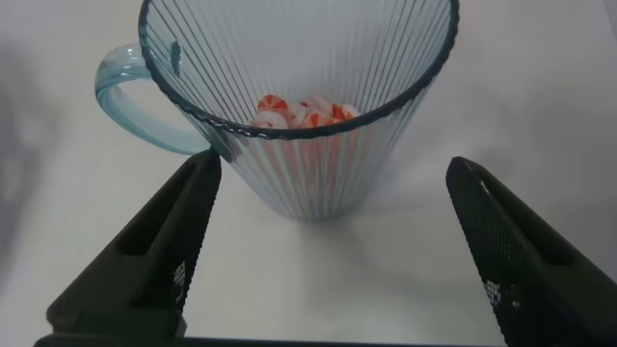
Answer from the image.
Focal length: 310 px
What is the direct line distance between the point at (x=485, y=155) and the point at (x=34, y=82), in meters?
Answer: The distance is about 0.30 meters.
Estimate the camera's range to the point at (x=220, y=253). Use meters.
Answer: 0.17 meters, roughly.
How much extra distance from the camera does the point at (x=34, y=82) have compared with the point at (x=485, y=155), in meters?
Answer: About 0.03 meters.
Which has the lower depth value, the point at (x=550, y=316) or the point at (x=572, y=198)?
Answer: The point at (x=550, y=316), by the look of it.
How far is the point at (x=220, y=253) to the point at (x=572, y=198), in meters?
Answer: That's roughly 0.20 meters.
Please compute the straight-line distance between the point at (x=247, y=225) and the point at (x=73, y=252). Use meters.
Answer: Approximately 0.10 meters.
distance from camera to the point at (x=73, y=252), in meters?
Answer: Estimated at 0.17 meters.
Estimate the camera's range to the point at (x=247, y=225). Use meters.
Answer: Estimated at 0.17 meters.
